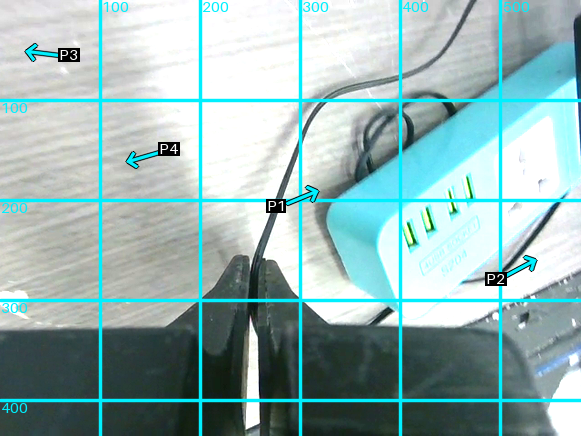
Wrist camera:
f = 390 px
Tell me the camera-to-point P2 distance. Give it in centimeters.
24.3 centimetres
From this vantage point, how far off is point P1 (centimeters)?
16.7 centimetres
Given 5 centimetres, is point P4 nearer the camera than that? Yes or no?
No
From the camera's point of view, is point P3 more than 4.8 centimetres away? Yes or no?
Yes
